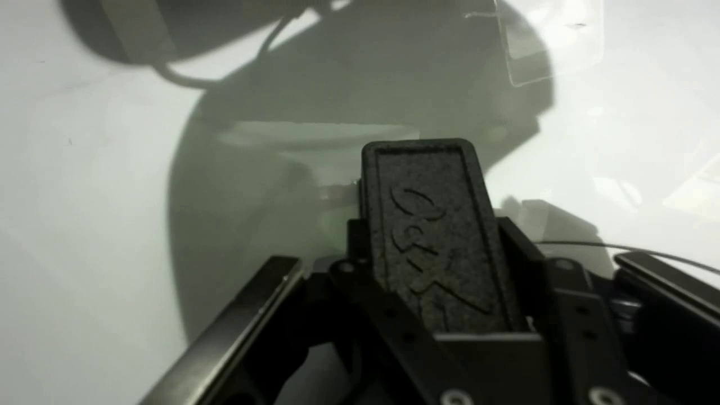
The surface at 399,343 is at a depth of 0.084 m.
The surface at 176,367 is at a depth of 0.084 m.
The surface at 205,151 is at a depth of 0.241 m.
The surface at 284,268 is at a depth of 0.119 m.
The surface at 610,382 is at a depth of 0.071 m.
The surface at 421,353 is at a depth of 0.079 m.
